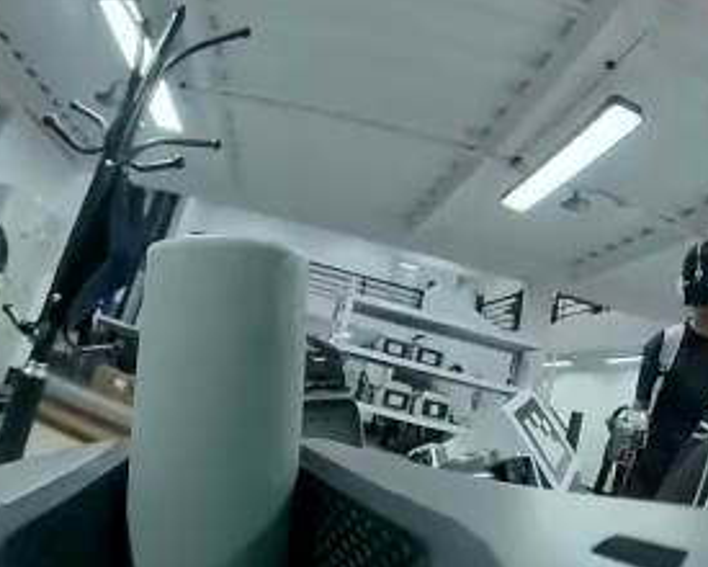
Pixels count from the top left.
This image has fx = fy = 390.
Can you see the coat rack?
yes
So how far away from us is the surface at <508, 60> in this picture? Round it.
2.0 m
